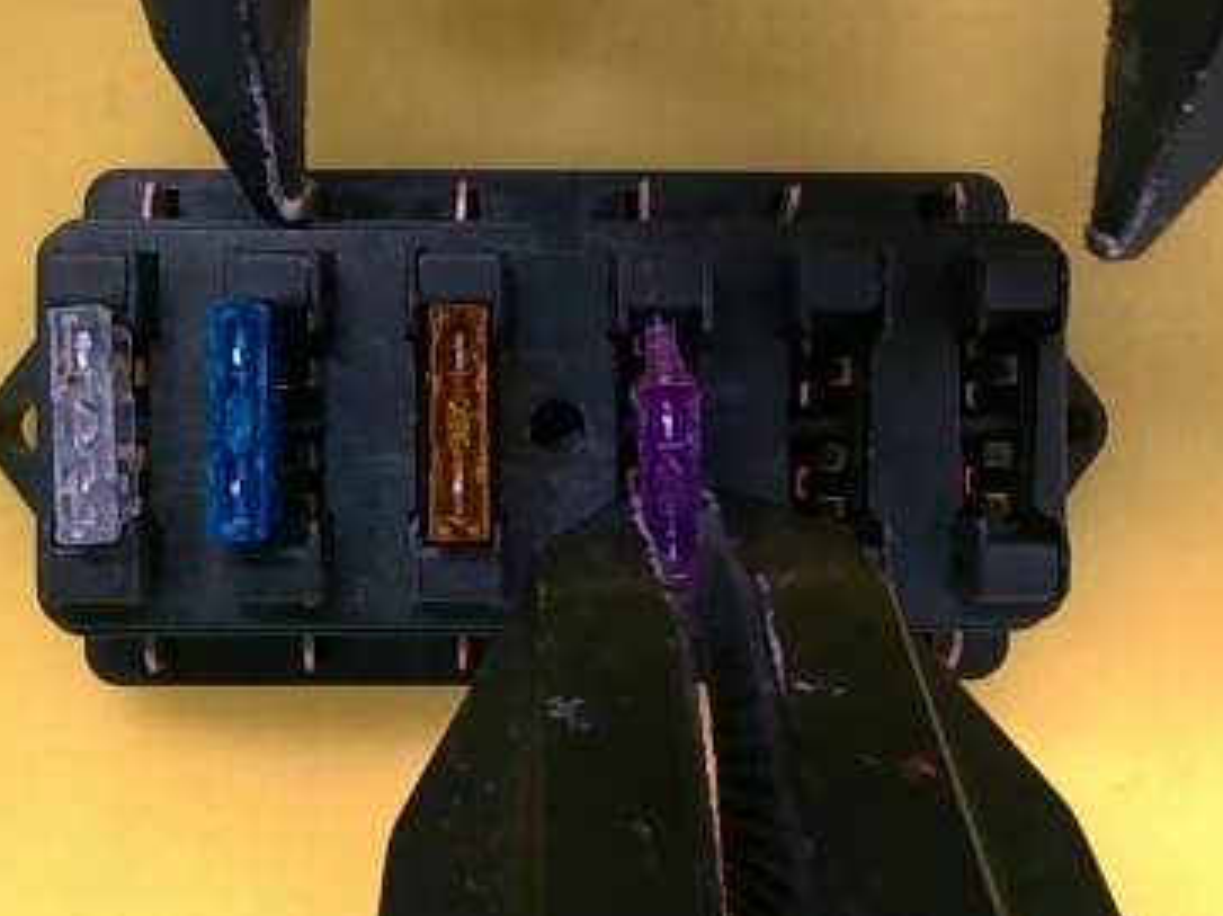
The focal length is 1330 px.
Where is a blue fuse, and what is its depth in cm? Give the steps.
Pixel: (244, 332)
Opposite edges: (244, 302), (244, 542)
Size in pixels = 542 − 302 = 240 px
Actual size ≈ 2.1 cm
Distance from the camera = focal length × actual size / size in pixels = 1330 × 2.1 / 240 = 11.6 cm
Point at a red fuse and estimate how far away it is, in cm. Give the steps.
Pixel: (457, 518)
Opposite edges: (459, 305), (459, 542)
Size in pixels = 542 − 305 = 237 px
Actual size ≈ 2.1 cm
Distance from the camera = focal length × actual size / size in pixels = 1330 × 2.1 / 237 = 11.8 cm
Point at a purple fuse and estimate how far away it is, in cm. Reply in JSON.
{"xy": [667, 393], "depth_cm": 10.8}
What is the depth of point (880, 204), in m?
0.133
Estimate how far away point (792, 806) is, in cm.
6.3
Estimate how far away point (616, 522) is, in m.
0.098
